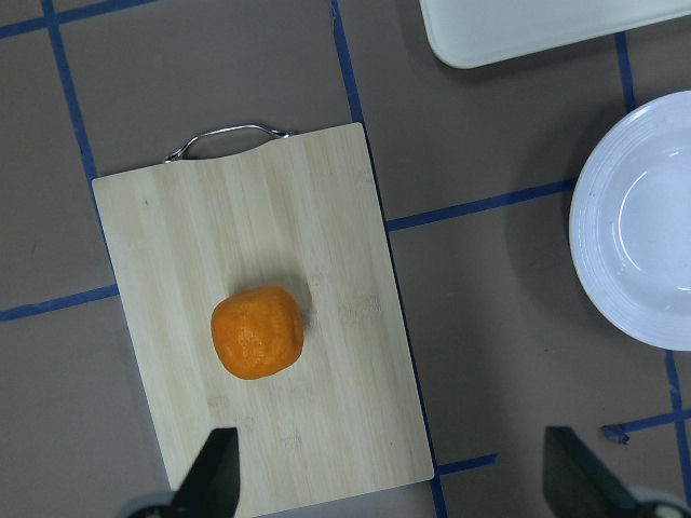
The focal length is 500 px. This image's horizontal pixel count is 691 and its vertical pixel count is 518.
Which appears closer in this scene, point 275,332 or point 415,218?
point 275,332

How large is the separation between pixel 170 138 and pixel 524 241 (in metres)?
0.331

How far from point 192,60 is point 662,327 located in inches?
18.55

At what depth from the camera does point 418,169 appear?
448mm

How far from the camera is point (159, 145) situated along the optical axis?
444mm

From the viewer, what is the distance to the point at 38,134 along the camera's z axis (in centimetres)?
44.2

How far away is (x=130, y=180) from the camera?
44.0 centimetres

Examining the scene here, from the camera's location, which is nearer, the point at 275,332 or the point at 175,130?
the point at 275,332

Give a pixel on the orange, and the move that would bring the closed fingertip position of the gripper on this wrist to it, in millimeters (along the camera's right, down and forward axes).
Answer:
(257, 330), offset (-82, -4, 221)

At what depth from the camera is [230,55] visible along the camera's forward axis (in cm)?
43.7

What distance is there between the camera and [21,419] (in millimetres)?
468

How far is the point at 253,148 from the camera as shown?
444 mm

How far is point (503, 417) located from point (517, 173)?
22.7 centimetres

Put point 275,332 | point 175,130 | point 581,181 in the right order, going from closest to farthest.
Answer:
point 275,332 < point 581,181 < point 175,130

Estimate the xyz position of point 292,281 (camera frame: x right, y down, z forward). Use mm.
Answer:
(-50, 18, 448)

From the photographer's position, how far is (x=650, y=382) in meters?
0.469

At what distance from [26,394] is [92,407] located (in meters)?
0.062

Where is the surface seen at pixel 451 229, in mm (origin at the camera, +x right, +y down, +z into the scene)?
(94, -29, 453)
